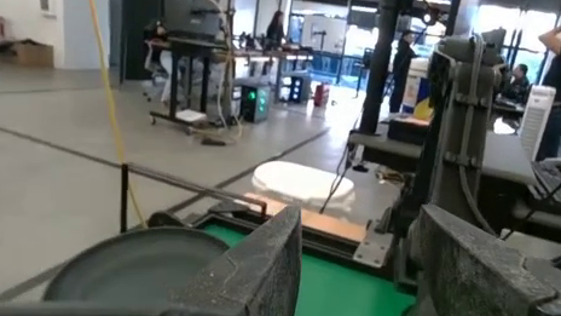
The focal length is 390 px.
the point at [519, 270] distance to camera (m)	0.06
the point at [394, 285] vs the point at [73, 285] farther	point at [394, 285]
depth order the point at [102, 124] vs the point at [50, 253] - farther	point at [102, 124]
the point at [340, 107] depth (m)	5.05
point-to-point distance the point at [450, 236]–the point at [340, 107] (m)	5.08
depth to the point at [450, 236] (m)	0.08
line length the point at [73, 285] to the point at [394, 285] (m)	0.44
